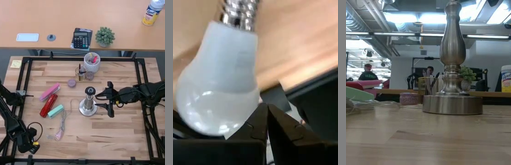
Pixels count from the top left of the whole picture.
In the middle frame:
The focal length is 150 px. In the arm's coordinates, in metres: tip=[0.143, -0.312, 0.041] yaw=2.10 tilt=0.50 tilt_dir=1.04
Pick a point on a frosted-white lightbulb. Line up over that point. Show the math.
Frosted-white lightbulb: at (220, 87)
Going straight down, the gripper lands at: (245, 69)
Gap right in the picture ≈ -0.026 m
Gap up in the picture ≈ 0.011 m (measured parallel to the ground, though from here the point appears below the landing spot)
Picture right, in the arm's axes = (cos(yaw), sin(yaw)) = (cos(2.10), sin(2.10)) = (-0.505, 0.863)
Picture up, in the arm's axes = (-sin(yaw), cos(yaw)) = (-0.863, -0.505)
Move = gap right × picture right + gap up × picture up = -0.026 × (-0.505, 0.863) + 0.011 × (-0.863, -0.505) = (0.004, -0.028) m
Goal = tip + move = (0.143, -0.312) + (0.004, -0.028) = (0.147, -0.340) m
Distance to move = √(0.004² + (-0.028)²) = 0.028 m
Lined up before moving (within 0.02 m)? 0.028 ≥ 0.02, so no
